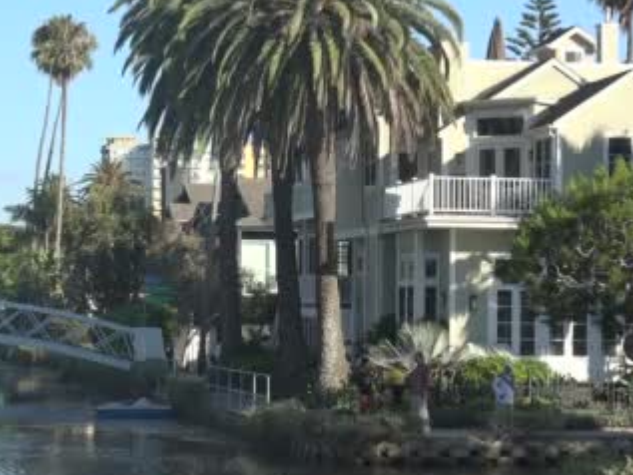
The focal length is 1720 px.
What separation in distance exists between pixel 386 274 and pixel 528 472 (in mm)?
14324

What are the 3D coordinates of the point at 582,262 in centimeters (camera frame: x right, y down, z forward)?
(538, 51, 3488)

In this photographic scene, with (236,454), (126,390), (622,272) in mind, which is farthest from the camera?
(126,390)

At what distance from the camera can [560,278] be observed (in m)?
34.8

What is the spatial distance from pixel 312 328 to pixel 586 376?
15.2 m

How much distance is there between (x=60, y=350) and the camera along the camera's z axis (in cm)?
6580

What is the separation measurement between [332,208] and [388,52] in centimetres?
466

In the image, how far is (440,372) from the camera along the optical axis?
4396 cm

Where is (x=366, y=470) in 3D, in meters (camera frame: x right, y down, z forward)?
(1.16, 5.43, 40.03)

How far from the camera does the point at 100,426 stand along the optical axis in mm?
56407

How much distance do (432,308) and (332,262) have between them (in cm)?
372

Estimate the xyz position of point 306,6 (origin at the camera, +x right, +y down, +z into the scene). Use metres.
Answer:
(-0.26, -5.94, 44.47)

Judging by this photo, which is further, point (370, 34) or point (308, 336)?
point (308, 336)

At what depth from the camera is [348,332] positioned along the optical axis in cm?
5677

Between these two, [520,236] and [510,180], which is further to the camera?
[510,180]

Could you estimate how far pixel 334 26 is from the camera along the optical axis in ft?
147

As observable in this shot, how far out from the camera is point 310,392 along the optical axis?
46.9 meters

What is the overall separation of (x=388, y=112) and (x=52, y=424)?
1893 cm

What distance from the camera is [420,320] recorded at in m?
47.9

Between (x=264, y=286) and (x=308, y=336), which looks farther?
(x=264, y=286)

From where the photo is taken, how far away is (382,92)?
149 feet

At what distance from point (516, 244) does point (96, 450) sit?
55.4 feet

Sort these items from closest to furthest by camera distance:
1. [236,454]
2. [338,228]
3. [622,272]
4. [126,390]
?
[622,272] → [236,454] → [338,228] → [126,390]
